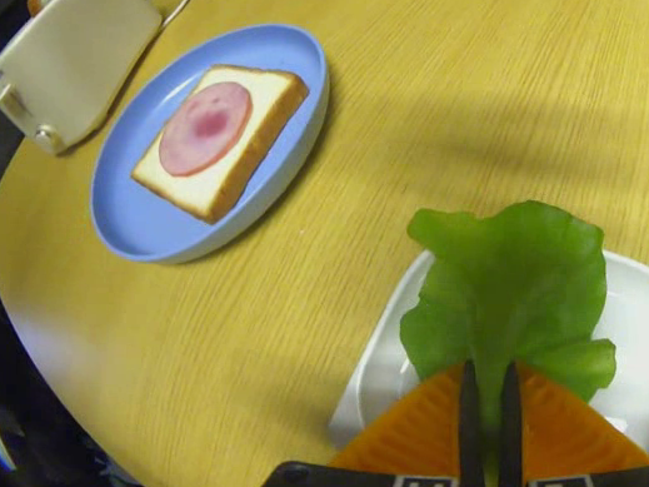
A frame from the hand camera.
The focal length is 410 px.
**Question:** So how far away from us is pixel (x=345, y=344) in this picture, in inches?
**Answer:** It's about 8.0 in away.

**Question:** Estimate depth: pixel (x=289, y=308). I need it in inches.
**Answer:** About 8.8 in.

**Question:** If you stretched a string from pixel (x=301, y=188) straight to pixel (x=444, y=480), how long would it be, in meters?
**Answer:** Straight line: 0.203 m.

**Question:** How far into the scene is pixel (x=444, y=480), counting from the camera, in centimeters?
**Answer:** I'd estimate 7.1 cm.

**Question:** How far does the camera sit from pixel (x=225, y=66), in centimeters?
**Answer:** It's roughly 29.2 cm from the lens.

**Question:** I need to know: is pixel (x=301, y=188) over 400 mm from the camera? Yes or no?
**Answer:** No

